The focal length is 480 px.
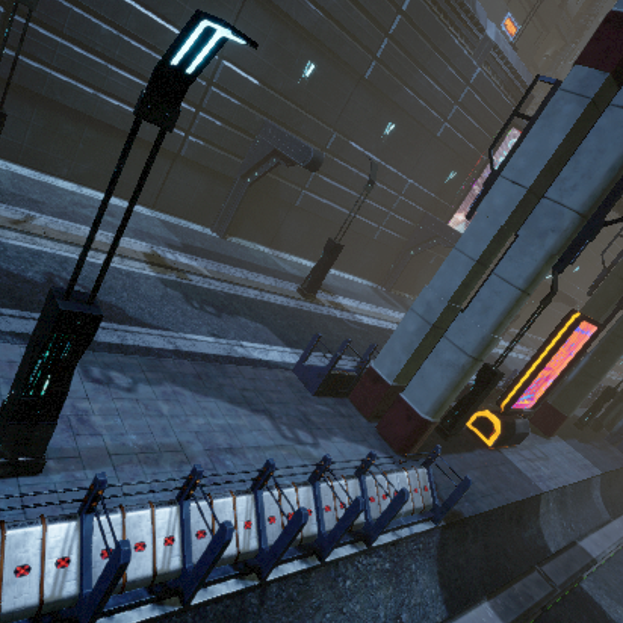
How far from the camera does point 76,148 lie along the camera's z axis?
626 inches

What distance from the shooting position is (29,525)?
474 centimetres

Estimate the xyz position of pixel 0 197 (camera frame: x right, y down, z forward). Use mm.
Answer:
(-8121, -2972, 12532)

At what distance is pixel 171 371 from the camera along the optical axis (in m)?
9.73

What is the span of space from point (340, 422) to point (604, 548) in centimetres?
922

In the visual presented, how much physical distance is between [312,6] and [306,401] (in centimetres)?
1428

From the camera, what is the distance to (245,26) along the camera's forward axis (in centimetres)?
1672

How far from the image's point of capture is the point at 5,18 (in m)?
13.3

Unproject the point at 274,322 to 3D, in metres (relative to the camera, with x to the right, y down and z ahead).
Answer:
(-1.16, 0.36, 14.93)

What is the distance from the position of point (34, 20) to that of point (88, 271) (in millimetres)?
7819

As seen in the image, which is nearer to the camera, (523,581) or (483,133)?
(523,581)

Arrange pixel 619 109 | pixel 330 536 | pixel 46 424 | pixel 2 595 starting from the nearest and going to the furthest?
1. pixel 2 595
2. pixel 46 424
3. pixel 330 536
4. pixel 619 109

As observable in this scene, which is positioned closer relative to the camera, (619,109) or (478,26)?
(619,109)

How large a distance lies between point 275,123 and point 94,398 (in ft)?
48.2

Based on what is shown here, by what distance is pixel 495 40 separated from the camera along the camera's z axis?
2389cm

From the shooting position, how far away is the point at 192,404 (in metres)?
9.14

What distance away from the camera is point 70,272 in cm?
1102

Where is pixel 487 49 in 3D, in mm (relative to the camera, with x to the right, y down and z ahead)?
(8524, -12706, 23741)

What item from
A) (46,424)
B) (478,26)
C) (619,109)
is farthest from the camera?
(478,26)

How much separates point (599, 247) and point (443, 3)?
31.4m

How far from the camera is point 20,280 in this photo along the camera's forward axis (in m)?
9.71

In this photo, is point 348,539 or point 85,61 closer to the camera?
point 348,539

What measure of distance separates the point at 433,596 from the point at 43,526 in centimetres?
763
